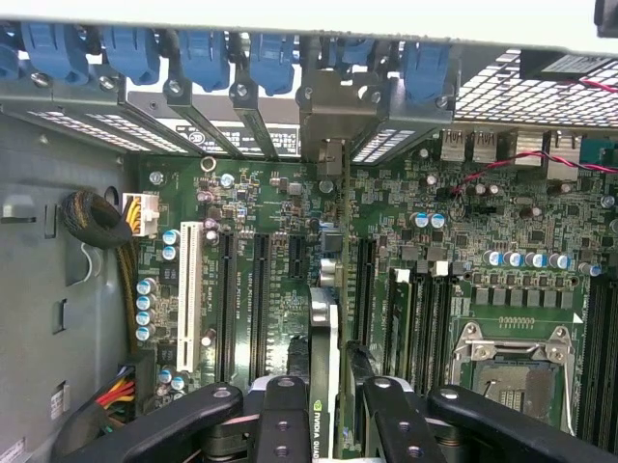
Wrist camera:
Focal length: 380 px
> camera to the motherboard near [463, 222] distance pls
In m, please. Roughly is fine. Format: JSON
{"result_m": 0.23}
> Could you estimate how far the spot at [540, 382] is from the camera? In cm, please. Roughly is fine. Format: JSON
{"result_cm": 23}
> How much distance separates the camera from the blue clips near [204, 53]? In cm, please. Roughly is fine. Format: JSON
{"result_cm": 10}
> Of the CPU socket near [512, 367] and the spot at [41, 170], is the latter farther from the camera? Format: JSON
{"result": false}
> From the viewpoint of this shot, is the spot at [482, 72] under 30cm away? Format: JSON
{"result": true}
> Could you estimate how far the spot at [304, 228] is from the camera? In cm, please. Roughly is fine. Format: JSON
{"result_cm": 23}
